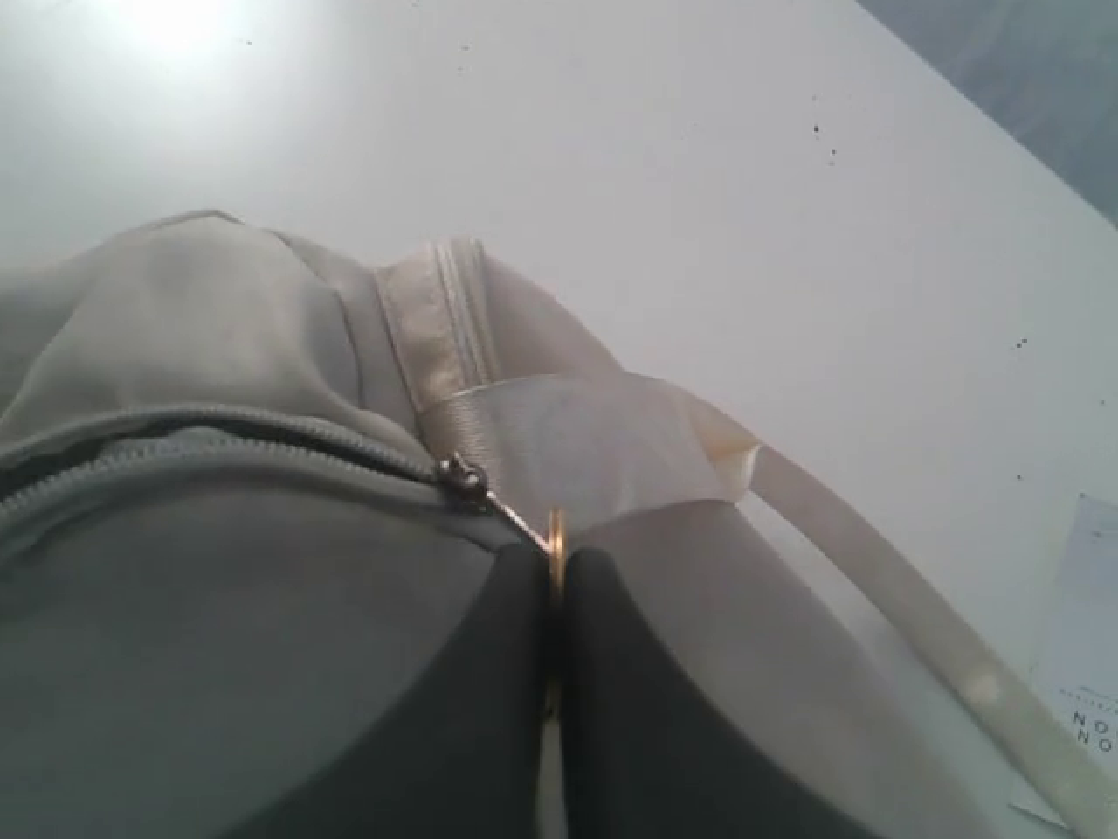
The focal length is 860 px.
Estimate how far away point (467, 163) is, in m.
0.427
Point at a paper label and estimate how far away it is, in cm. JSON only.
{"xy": [1092, 701], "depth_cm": 28.6}
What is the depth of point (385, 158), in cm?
43.3
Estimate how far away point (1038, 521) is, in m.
0.318
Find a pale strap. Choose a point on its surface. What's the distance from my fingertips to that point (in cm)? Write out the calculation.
Where the fingertips would meet: pixel (553, 611), depth ≈ 12.0 cm
Pale strap: pixel (856, 560), depth ≈ 31.6 cm
Ahead = object depth − fingertip depth = 31.6 − 12.0 = 19.6 cm
Right of the fingertips ≈ 11.0 cm
Down from the fingertips ≈ 3.3 cm
Distance = √(ahead² + right² + down²) = √(19.6² + 11.0² + 3.3²) = 22.7 cm
